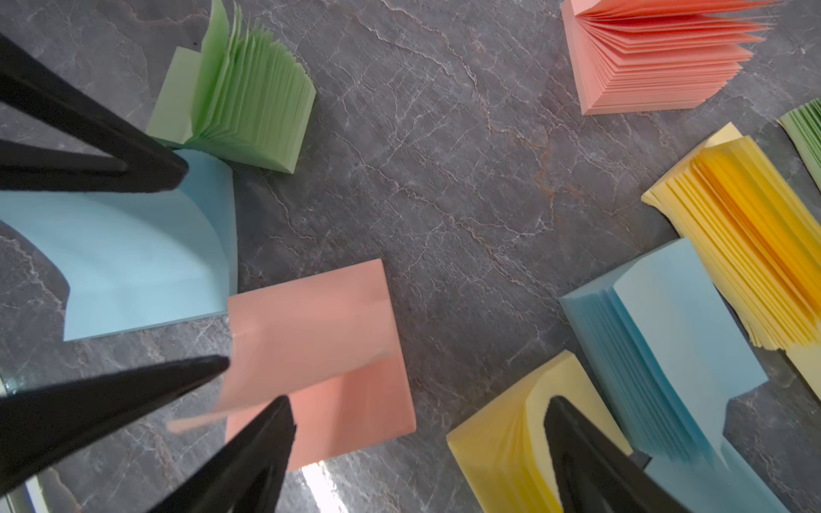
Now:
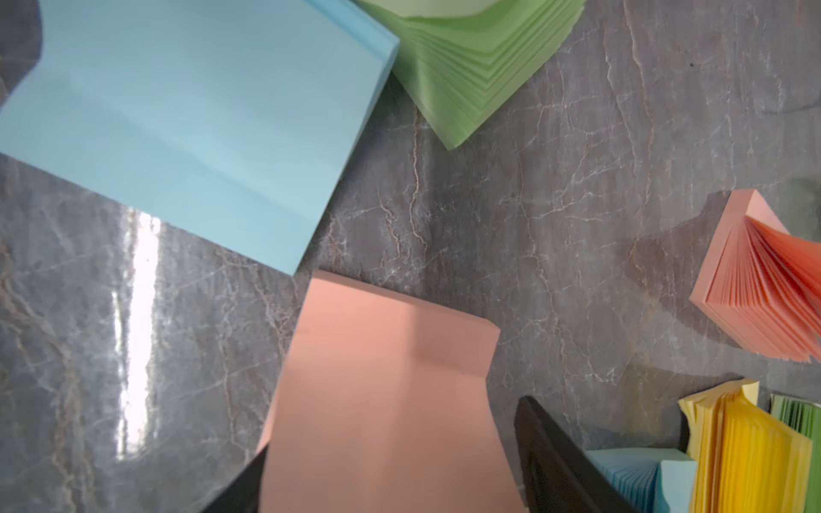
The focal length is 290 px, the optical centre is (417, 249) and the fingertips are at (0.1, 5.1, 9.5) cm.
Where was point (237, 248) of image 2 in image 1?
[193, 316]
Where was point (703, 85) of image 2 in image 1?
out of view
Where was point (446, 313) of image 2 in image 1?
[331, 274]
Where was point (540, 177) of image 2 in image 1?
[370, 138]
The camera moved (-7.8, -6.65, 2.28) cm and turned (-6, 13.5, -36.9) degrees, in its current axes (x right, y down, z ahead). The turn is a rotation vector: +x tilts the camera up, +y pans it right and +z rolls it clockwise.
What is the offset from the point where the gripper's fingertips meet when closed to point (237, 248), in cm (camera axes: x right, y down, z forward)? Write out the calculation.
Match in image 1: (193, 316)
Lens distortion: small
Corrected for the turn = (193, 316) rotated by (6, -13.5, 36.9) degrees = (74, 87)
Parallax in x = 74 − 237 = -163 px
Pixels from centre = 74 − 417 = -343 px
Depth = (focal length × move right − pixels from centre × move ahead) / parallax = (290 × (-7.8) − (-343) × 2.28) / (-163) = (-2262 − (-782.04)) / (-163) = -1479.96 / (-163) = 9.1 cm
Right of the camera = (x − centre x) × depth / focal length = (237 − 417) × 9.1 / 290 = -5.6 cm
Down from the camera = (y − centre y) × depth / focal length = (248 − 249) × 9.1 / 290 = 0.0 cm
From the fingertips = (right, down, depth) − fingertips = (-5.6, 0.0, 9.1) − (0.1, 5.1, 9.5) = (-5.7, -5.1, -0.4) cm
Between the fingers? no
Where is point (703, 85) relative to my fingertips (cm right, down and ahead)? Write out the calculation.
Match in image 1: out of view, so can't triangulate
Depth ≈ 18.6 cm
Right of the camera ≈ 18.4 cm
Down from the camera ≈ -9.9 cm
From the fingertips = (right, down, depth) − fingertips = (18.4, -9.9, 18.6) − (0.1, 5.1, 9.5) = (18.3, -15.0, 9.1) cm
Between the fingers? no
